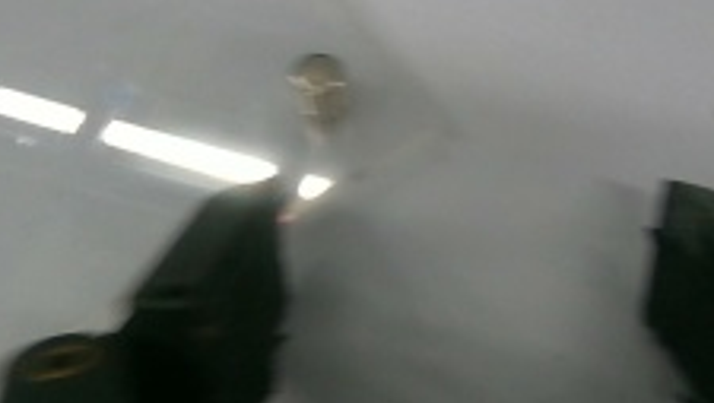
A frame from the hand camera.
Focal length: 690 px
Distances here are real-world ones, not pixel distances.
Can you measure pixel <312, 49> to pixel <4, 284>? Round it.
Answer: 0.07 meters or so.
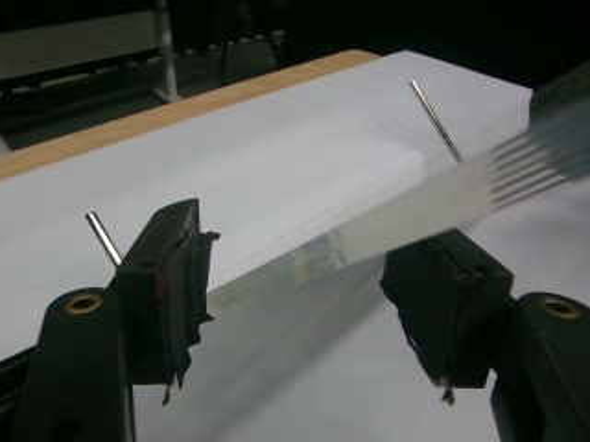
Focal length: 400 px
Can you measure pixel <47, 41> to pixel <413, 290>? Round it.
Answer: 1.78 meters or so.
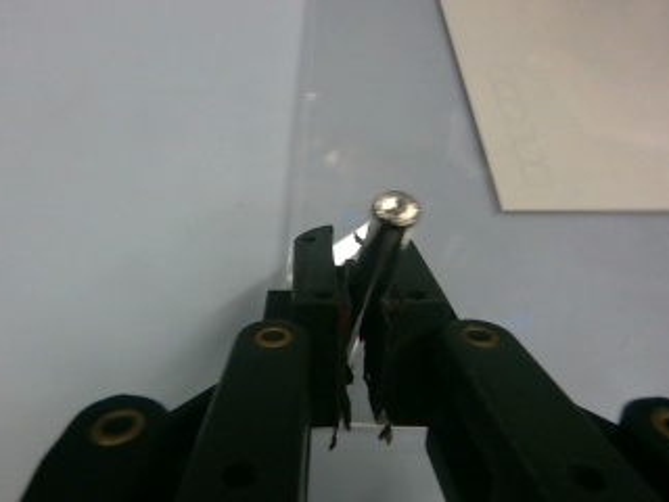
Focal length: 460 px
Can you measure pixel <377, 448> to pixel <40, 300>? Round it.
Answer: 0.10 meters or so.
